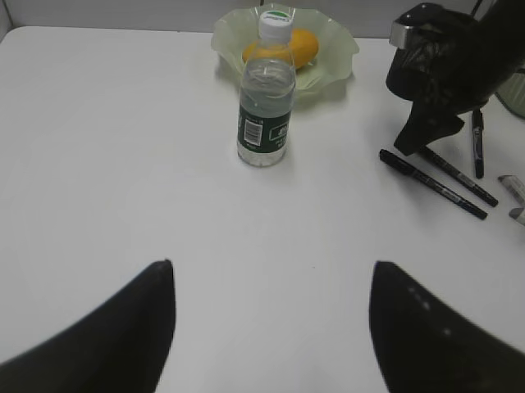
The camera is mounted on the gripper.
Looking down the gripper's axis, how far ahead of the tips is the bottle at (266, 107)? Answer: about 12.5 inches
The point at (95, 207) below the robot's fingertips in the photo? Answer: no
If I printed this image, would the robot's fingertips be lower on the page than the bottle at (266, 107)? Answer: yes
